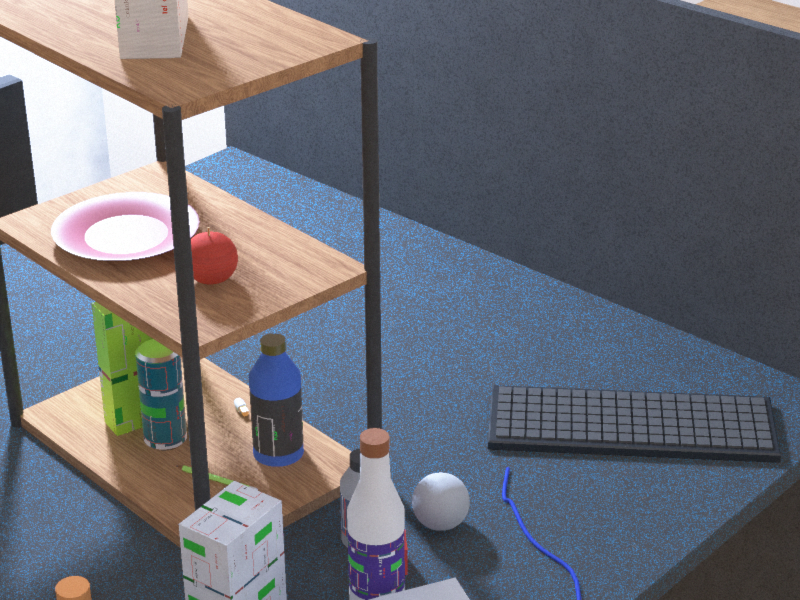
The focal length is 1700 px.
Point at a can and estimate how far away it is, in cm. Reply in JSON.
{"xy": [161, 396], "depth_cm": 203.5}
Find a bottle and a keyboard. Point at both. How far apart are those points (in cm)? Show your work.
Bottle: pixel (276, 405), depth: about 200.5 cm
Keyboard: pixel (633, 423), depth: about 212.8 cm
Offset across the image: about 44.0 cm
Depth offset = 212.8 - 200.5 = 12.3 cm
Straight-line distance = sqrt(offset across the image^2 + depth offset^2) = sqrt(44.0^2 + 12.3^2) = 45.7 cm
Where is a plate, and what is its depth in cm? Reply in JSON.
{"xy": [119, 226], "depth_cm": 199.6}
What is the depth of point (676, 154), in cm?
224.0
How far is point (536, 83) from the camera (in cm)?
236.0
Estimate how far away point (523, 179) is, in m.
2.45
